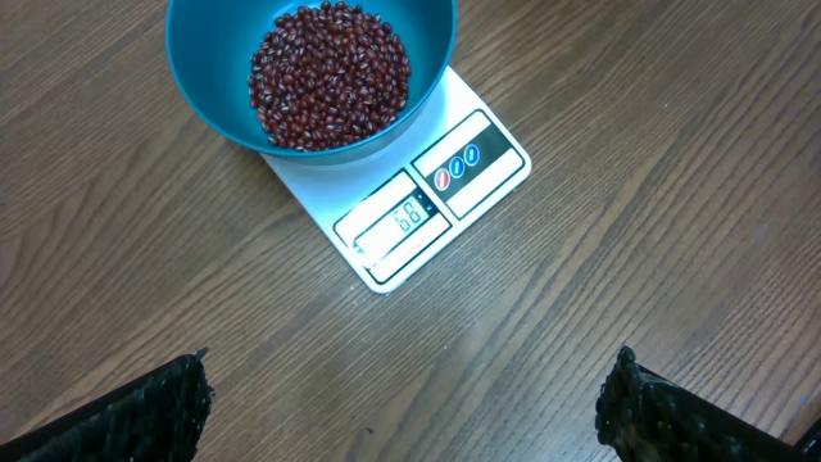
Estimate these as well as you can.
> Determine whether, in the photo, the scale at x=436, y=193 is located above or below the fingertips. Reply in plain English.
In the photo, the scale at x=436, y=193 is above the fingertips.
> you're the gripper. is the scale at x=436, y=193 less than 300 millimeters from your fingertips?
yes
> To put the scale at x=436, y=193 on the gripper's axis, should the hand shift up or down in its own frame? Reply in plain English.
Go down.
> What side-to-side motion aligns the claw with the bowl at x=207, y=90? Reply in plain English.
125 millimeters left, approximately.
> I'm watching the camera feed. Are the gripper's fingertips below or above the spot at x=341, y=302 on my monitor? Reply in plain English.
In the frame, the gripper's fingertips are below the spot at x=341, y=302.
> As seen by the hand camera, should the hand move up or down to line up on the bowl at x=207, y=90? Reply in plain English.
Up, as the camera sees it.
